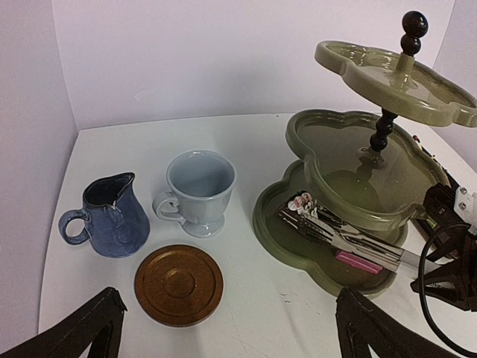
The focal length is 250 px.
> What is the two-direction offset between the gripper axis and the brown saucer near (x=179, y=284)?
6.4 centimetres left, then 15.8 centimetres down.
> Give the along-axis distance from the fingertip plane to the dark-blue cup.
16.8 centimetres.
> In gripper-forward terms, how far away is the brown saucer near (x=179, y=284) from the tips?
14.1 centimetres.
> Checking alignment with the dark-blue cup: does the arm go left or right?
Left.
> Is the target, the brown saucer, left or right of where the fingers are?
Left.
